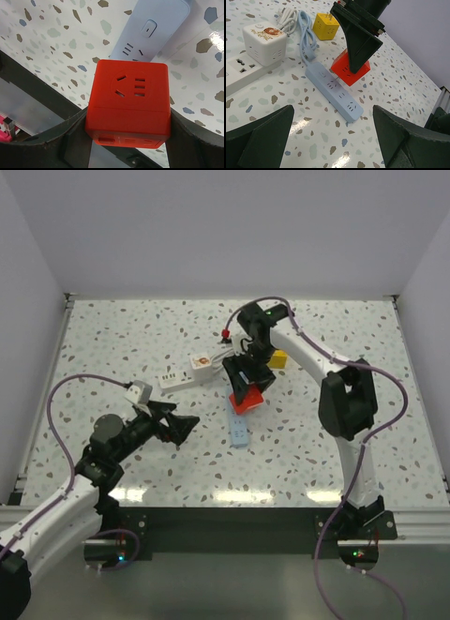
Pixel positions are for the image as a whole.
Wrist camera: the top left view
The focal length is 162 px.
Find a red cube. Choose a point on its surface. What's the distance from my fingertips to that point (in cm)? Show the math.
Where the fingertips would meet: at (128, 107), depth ~ 14.9 cm
Red cube: at (129, 101), depth ~ 11.4 cm
Forward = object depth - fingertip depth = 11.4 - 14.9 = -3.5 cm
Right of the fingertips ~ 0.1 cm
Down from the fingertips ~ -0.8 cm
Distance = sqrt(forward**2 + right**2 + down**2) = sqrt((-3.5)**2 + 0.1**2 + (-0.8)**2) = 3.6 cm
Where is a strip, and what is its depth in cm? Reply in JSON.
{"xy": [147, 32], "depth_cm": 15.8}
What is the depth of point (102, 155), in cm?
55.8
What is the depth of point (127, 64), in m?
0.129
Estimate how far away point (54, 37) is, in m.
0.258
